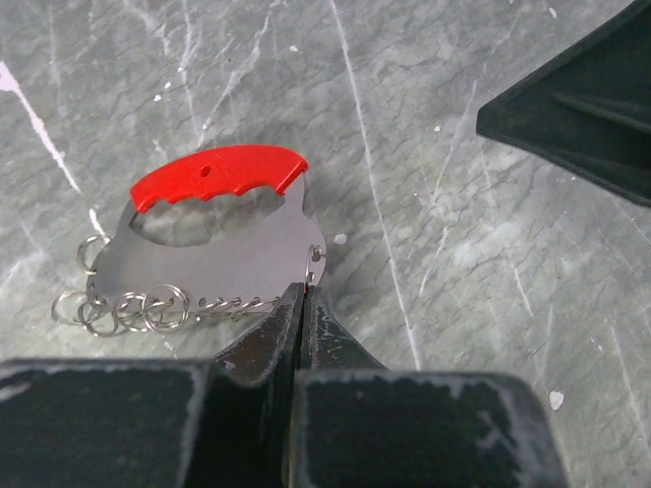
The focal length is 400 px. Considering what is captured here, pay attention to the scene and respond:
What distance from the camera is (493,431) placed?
31mm

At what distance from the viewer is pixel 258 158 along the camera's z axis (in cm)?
19.5

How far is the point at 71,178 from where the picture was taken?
236 mm

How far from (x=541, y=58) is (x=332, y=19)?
0.148m

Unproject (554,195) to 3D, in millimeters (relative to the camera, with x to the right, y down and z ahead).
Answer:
(150, -33, 257)

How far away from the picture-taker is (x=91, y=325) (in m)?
0.222

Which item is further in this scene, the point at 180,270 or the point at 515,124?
the point at 180,270

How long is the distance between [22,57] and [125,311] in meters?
0.175

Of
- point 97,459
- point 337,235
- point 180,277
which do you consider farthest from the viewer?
point 337,235

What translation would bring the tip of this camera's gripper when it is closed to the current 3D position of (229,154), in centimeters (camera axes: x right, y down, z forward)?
(-5.0, -6.6, 5.3)

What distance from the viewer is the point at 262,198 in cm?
24.2

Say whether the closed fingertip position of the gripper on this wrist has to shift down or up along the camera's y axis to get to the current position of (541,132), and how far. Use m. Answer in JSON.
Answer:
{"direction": "up", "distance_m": 0.064}

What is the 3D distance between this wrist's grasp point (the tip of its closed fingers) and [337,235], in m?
0.096

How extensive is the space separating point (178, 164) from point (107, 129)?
0.224 feet

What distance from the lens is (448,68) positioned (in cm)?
26.7

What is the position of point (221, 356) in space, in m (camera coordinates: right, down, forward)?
(-0.022, 0.023, 0.083)

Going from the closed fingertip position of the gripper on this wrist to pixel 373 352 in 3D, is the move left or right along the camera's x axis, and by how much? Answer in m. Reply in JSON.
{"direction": "right", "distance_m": 0.027}

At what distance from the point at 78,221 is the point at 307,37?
0.185 metres

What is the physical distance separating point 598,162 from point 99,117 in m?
0.264

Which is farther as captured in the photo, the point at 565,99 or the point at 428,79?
the point at 428,79

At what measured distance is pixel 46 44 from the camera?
0.249 metres

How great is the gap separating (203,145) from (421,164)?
5.39 inches

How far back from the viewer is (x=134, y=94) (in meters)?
0.248

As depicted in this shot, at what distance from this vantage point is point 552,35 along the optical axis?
0.278m

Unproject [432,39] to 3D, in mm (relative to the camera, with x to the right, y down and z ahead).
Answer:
(74, -142, 270)

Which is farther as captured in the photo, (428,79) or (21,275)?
(428,79)

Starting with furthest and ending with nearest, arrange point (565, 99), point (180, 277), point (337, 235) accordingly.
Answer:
point (337, 235) > point (180, 277) > point (565, 99)
